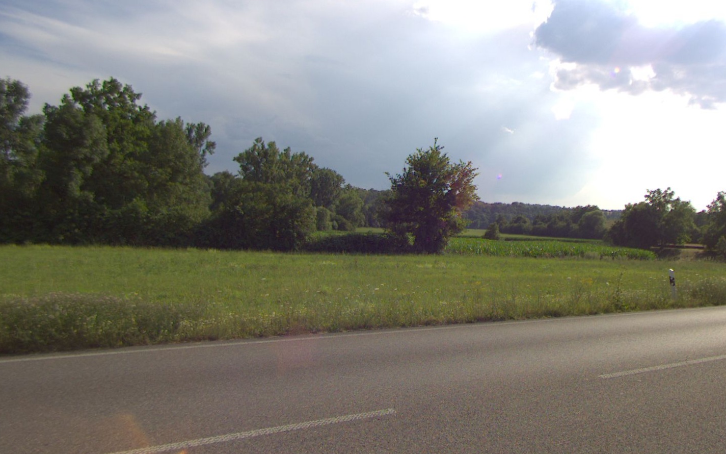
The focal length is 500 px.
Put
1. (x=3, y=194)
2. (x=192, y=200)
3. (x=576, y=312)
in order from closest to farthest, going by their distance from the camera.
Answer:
1. (x=576, y=312)
2. (x=3, y=194)
3. (x=192, y=200)

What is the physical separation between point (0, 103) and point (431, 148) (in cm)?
3398

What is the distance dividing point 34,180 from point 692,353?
41337 millimetres

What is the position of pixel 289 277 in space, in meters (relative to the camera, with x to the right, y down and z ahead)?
(-2.14, 1.45, 15.09)

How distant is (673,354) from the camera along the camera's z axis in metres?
6.74

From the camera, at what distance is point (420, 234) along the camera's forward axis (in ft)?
138

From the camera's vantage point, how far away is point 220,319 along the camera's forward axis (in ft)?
27.1

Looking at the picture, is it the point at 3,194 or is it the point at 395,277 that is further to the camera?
the point at 3,194

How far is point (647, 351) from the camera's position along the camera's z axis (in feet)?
22.3

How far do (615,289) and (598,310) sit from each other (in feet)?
8.38

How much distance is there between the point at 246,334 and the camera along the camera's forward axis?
7.95 metres

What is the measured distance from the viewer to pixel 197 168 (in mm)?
43577

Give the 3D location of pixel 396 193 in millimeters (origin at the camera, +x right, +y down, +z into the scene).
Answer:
(2876, -2639, 41666)

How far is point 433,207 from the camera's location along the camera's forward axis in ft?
143

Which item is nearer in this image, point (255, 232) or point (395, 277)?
point (395, 277)

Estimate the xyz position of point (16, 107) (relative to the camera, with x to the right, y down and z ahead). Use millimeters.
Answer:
(-25970, -8558, 40951)

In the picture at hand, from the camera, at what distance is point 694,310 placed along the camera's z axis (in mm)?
11702

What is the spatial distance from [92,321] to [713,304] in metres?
14.9

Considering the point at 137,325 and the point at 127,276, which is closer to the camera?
the point at 137,325

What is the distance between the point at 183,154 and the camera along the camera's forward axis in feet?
138

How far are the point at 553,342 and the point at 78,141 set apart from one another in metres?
38.3

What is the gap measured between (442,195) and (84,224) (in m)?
26.6

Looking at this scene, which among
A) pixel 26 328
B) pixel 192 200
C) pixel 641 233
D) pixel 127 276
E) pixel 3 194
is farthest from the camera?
pixel 641 233
